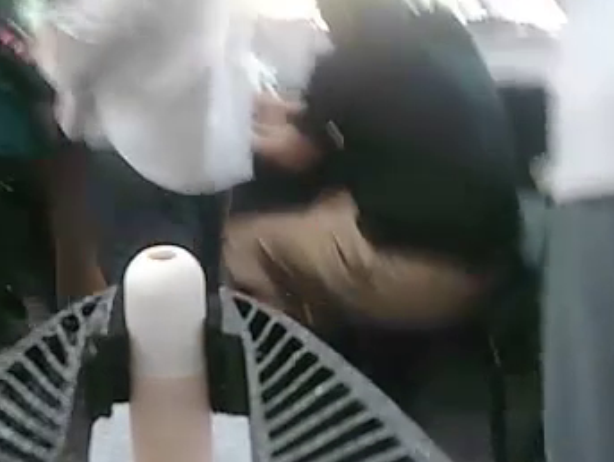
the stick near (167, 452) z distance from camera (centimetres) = 13
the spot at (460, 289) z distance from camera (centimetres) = 152
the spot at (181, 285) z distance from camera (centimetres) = 13
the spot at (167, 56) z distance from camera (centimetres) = 106
